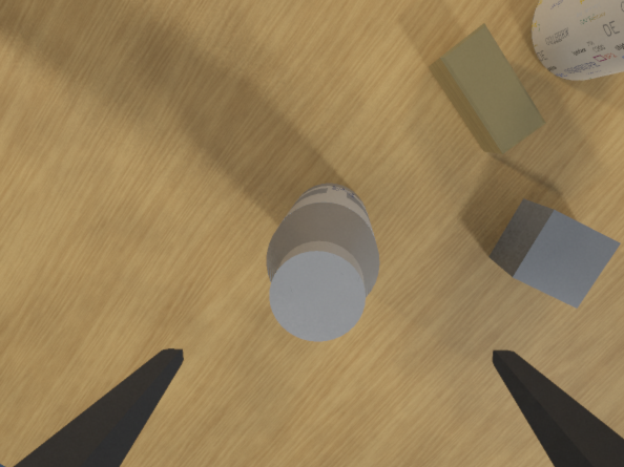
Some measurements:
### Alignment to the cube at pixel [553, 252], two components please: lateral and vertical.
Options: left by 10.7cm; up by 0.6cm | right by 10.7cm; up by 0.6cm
right by 10.7cm; up by 0.6cm

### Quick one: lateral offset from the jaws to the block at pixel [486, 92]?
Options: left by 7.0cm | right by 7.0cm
right by 7.0cm

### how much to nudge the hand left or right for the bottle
Left by 0.5cm.

